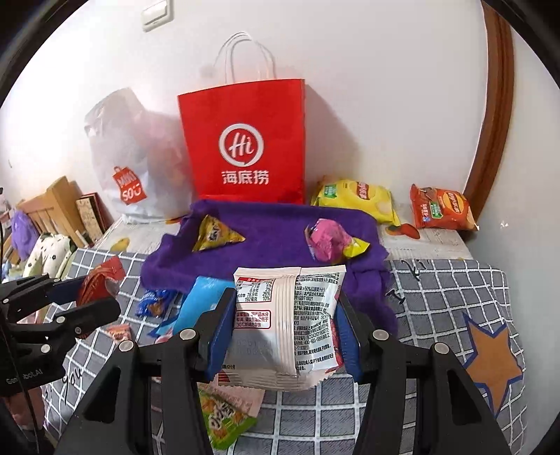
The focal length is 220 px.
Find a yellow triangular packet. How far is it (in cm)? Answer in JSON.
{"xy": [215, 238], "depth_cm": 35.2}
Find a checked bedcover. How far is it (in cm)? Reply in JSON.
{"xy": [452, 291], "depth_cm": 27.1}
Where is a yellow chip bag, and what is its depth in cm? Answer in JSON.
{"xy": [354, 198], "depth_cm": 41.9}
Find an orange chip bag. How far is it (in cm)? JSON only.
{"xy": [441, 208], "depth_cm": 39.5}
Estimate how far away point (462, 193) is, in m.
0.44
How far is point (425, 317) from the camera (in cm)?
24.5
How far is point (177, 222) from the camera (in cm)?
44.5
